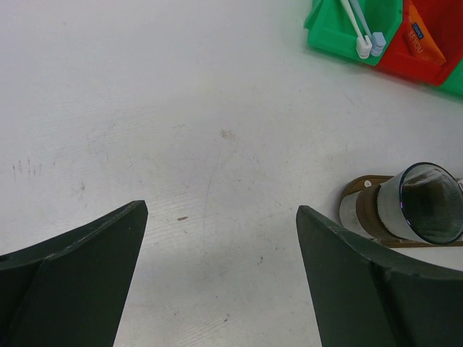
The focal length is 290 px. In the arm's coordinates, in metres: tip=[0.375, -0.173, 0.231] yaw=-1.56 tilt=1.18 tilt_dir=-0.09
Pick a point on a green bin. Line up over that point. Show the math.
Green bin: at (322, 36)
Going straight down, the gripper lands at: (187, 237)
Gap right in the picture ≈ 0.181 m
Gap up in the picture ≈ 0.296 m
Picture right, in the arm's axes = (cos(yaw), sin(yaw)) = (cos(-1.56), sin(-1.56)) = (0.011, -1.000)
Picture up, in the arm's axes = (-sin(yaw), cos(yaw)) = (1.000, 0.011)
Move = gap right × picture right + gap up × picture up = 0.181 × (0.011, -1.000) + 0.296 × (1.000, 0.011) = (0.298, -0.178) m
Goal = tip + move = (0.375, -0.173) + (0.298, -0.178) = (0.673, -0.351) m
Length of the move = √(0.298² + (-0.178)²) = 0.347 m
Lined up already (within 0.02 m)? 0.347 ≥ 0.02, so no
